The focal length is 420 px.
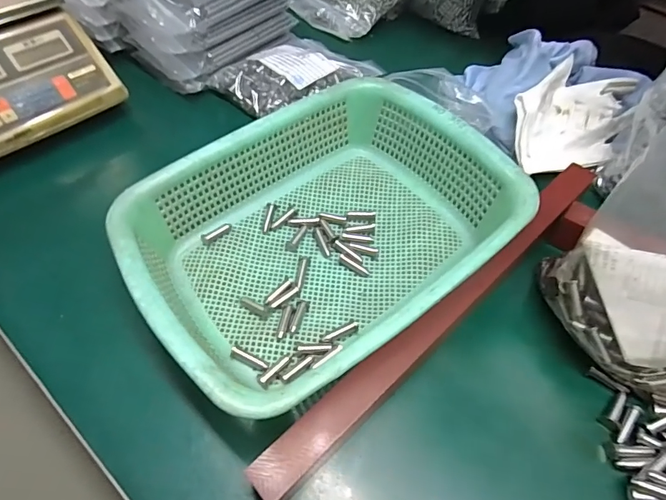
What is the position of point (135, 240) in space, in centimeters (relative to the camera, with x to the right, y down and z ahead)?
(-14.8, -0.7, 30.6)

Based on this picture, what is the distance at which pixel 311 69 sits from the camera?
50.7 cm

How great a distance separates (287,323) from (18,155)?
35.7 centimetres

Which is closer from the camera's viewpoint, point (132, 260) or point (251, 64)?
point (132, 260)

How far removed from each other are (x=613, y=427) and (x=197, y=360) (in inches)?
11.45

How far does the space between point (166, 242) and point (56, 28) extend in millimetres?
303

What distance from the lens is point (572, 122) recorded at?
460 mm

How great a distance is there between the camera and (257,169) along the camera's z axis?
39.3 centimetres

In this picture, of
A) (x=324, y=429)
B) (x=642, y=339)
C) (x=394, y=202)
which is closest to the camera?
(x=324, y=429)

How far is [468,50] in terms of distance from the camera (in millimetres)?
612

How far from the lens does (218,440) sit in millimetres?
294

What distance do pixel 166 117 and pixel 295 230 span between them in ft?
0.838

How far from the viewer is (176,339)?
25.5 centimetres

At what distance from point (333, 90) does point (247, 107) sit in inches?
5.78

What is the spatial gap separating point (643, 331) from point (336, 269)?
0.226m

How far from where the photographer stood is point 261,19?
1.759ft

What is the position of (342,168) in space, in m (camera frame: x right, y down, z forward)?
(0.009, -0.085, 0.440)

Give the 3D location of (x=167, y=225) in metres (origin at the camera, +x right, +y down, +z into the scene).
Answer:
(-0.144, -0.021, 0.358)

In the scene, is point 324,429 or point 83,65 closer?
point 324,429

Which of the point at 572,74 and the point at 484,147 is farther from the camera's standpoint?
the point at 572,74

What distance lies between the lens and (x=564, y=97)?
0.456 m

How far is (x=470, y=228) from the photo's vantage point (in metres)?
0.392

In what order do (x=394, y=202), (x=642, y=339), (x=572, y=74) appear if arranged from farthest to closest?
(x=572, y=74), (x=394, y=202), (x=642, y=339)
